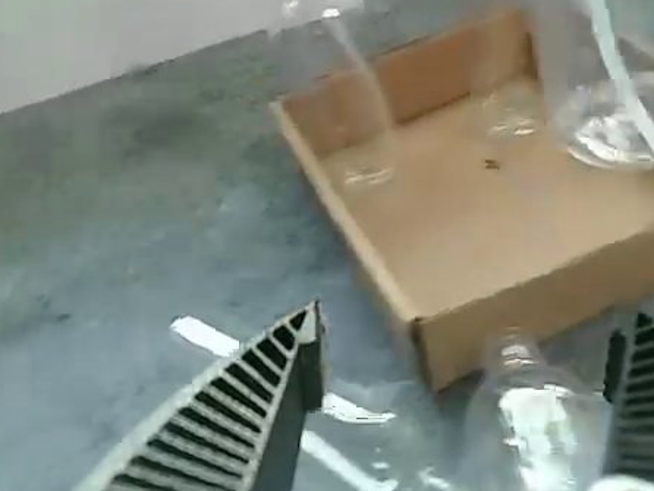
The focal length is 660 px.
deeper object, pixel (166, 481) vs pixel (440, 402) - Pixel (440, 402).
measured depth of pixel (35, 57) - 17 inches.
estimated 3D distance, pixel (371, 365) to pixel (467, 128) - 5 inches.
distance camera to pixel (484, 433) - 9 inches.
